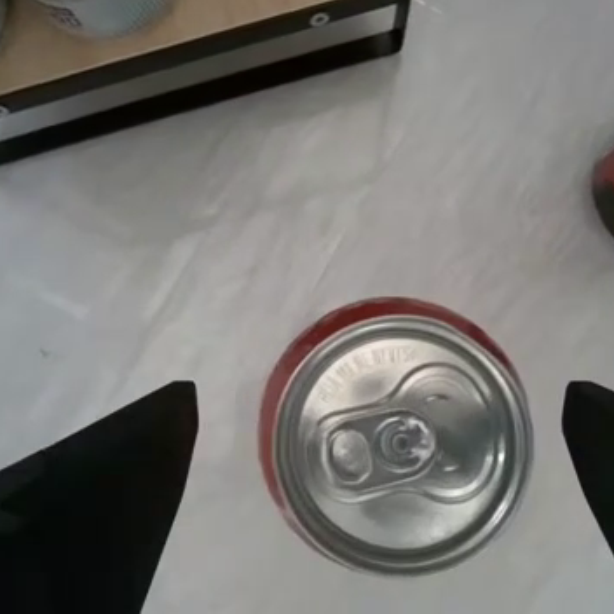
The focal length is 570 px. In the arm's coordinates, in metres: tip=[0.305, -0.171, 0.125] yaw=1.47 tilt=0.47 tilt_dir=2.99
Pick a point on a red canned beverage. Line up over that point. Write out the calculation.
Red canned beverage: at (395, 449)
Spot straight below the gripper: (372, 402)
Gap right in the image: about 0.004 m
Gap up in the image: about -0.010 m
Image right, in the arm's axes = (cos(yaw), sin(yaw)) = (cos(1.47), sin(1.47)) = (0.101, 0.995)
Image up, in the arm's axes = (-sin(yaw), cos(yaw)) = (-0.995, 0.101)
Move = gap right * image right + gap up * image up = 0.004 * (0.101, 0.995) + (-0.010) * (-0.995, 0.101) = (0.010, 0.003) m
Goal = tip + move = (0.305, -0.171) + (0.010, 0.003) = (0.315, -0.168) m
Length of the move = sqrt(0.010^2 + 0.003^2) = 0.010 m
Lined up before moving (within 0.02 m)? 0.010 < 0.02, so yes
